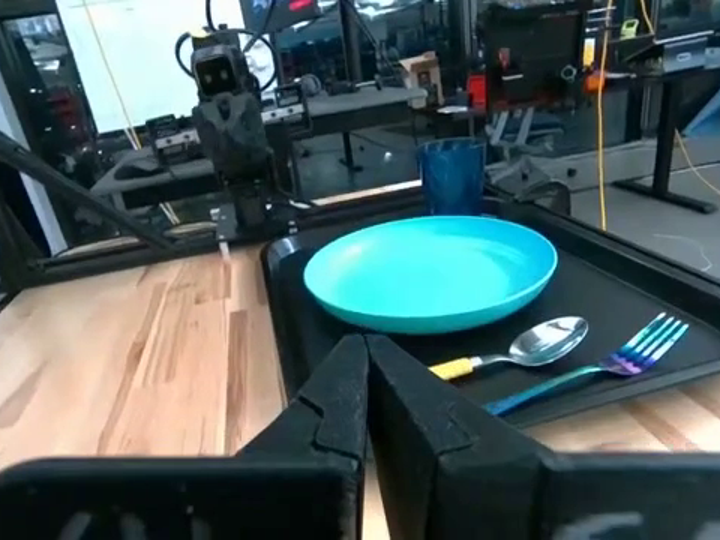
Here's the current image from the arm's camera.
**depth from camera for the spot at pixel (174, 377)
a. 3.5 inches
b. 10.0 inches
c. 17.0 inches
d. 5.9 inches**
c

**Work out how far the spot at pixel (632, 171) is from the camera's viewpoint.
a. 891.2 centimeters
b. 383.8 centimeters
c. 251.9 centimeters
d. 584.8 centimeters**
b

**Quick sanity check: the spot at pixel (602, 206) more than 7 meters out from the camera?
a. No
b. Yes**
a

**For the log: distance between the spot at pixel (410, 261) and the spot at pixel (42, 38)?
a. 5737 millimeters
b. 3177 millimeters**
b

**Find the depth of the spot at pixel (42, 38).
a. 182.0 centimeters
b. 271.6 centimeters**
b

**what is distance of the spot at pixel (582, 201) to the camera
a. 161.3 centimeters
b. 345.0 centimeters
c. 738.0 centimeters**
b

